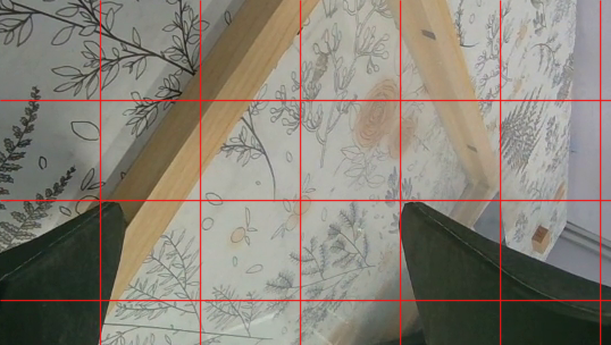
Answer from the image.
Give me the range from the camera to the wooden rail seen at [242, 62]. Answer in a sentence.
The camera is separated from the wooden rail seen at [242, 62] by 0.158 metres.

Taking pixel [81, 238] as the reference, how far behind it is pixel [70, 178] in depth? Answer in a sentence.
Taking pixel [81, 238] as the reference, pixel [70, 178] is farther away by 0.032 metres.

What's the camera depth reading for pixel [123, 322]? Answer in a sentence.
The photo places pixel [123, 322] at a depth of 0.187 metres.

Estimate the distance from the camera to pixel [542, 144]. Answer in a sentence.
The photo places pixel [542, 144] at a depth of 0.585 metres.

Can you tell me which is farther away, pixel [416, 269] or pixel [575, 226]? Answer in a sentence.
Between pixel [416, 269] and pixel [575, 226], the one lying at greater depth is pixel [575, 226].

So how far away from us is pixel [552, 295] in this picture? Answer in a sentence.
From the lens, pixel [552, 295] is about 0.080 metres away.

